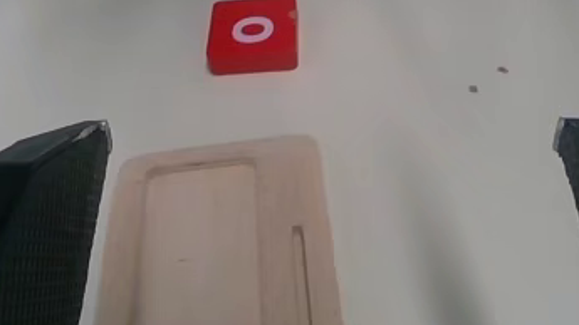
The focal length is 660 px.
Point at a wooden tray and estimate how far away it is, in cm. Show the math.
Position in the image: (219, 238)
Opposite edges: (98, 309), (339, 309)
Apparent size = 339 − 98 = 241 px
True size ≈ 6.0 cm
Depth = focal length × true size ÷ apparent size = 660 × 6.0 ÷ 241 = 16.4 cm
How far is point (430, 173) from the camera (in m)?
0.189
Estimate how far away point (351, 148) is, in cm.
20.0
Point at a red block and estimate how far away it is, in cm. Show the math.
Position in the image: (252, 29)
Opposite edges: (209, 38), (296, 32)
Apparent size = √((296 − 209)² + (38 − 32)²) = 87 px
True size ≈ 3.1 cm
Depth = focal length × true size ÷ apparent size = 660 × 3.1 ÷ 87 = 23.5 cm
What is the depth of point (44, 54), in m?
0.252
